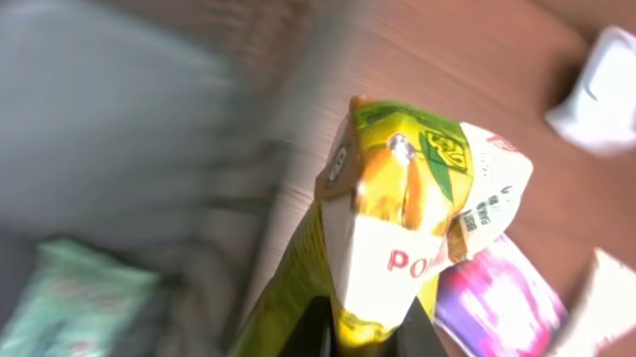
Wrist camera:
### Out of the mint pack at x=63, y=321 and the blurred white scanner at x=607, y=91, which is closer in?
The mint pack

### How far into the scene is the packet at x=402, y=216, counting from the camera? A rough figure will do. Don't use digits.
Seven centimetres

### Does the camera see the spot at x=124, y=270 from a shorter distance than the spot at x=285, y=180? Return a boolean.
True

